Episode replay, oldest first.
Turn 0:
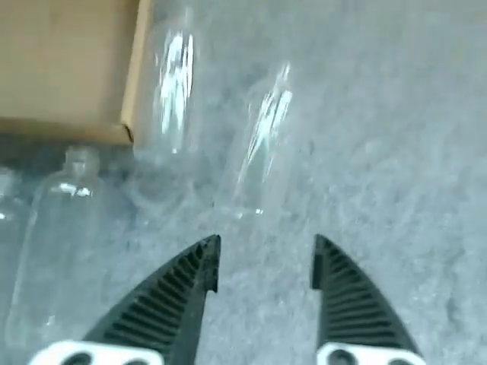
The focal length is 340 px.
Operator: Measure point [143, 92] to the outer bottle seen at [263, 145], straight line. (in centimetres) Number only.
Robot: 9.1
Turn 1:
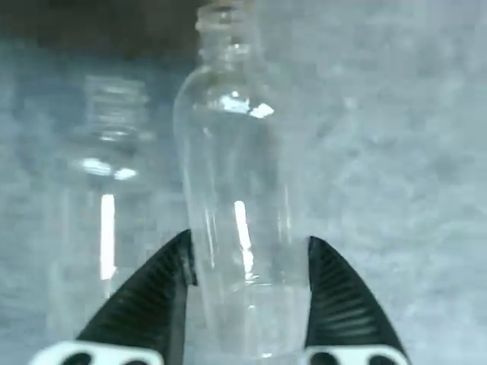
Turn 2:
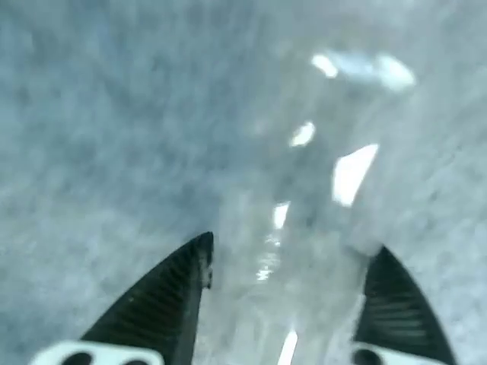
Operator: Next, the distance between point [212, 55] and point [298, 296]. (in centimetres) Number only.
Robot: 9.4
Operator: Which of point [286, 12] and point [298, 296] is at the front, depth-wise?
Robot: point [286, 12]
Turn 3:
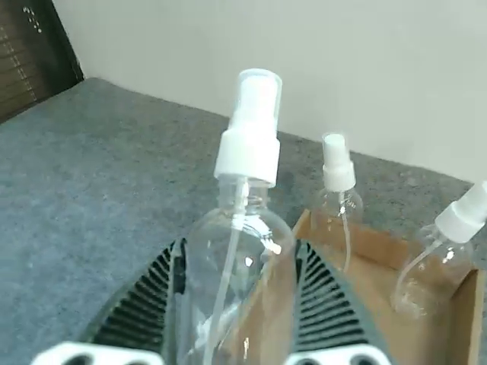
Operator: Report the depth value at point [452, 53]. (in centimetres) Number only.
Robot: 32.8
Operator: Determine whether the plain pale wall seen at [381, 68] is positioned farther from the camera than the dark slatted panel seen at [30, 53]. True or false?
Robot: False
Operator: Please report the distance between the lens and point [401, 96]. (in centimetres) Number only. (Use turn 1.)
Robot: 11.9
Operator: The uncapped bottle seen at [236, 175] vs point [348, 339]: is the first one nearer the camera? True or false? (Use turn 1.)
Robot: False
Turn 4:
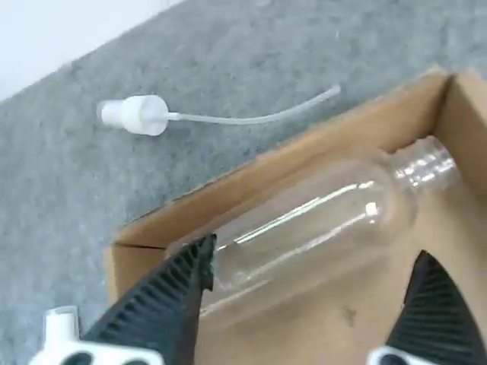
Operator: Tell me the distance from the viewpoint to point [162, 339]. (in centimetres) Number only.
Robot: 8.4
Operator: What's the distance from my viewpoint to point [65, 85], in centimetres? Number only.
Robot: 24.7
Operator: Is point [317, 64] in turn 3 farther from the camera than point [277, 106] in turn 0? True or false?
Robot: True
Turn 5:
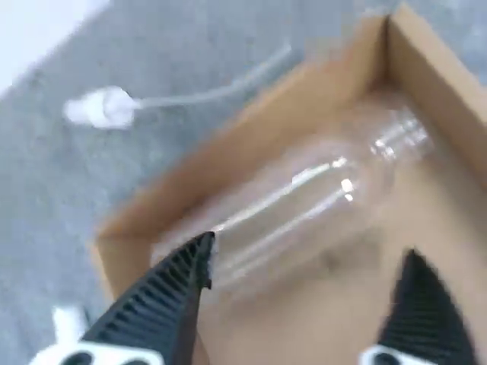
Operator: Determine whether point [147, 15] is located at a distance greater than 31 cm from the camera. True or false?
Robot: False
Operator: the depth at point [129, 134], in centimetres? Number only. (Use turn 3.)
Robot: 51.9
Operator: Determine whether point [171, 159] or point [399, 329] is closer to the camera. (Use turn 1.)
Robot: point [171, 159]
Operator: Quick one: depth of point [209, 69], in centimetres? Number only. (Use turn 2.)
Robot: 10.4
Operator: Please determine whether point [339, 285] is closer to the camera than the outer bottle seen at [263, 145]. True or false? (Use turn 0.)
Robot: True
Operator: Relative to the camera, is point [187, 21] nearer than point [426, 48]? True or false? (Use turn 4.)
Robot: False
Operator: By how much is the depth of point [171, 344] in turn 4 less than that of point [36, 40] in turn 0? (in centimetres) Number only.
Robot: 15.2
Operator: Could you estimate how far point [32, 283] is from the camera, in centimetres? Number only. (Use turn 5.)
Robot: 27.4
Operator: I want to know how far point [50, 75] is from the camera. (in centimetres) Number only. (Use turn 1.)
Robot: 12.1
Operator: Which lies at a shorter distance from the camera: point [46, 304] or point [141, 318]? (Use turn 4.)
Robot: point [141, 318]
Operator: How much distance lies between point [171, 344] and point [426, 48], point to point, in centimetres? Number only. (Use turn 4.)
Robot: 14.6
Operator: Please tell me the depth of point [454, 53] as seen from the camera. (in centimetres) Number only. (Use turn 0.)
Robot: 30.0
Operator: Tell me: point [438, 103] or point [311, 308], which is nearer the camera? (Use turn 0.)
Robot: point [311, 308]
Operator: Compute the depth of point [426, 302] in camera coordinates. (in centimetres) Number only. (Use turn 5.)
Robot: 9.4
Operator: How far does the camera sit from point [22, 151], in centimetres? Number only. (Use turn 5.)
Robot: 28.2
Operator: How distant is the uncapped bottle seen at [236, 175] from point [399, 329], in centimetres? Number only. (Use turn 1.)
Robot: 10.5
